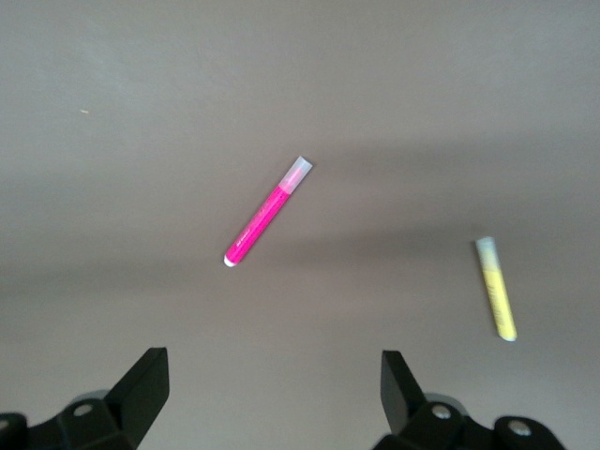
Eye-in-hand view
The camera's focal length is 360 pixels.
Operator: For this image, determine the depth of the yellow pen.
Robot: About 401 mm
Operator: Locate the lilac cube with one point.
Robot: I can't answer that: there isn't a lilac cube in the photo.
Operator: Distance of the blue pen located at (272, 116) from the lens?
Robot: I can't tell, because I don't see any blue pen.
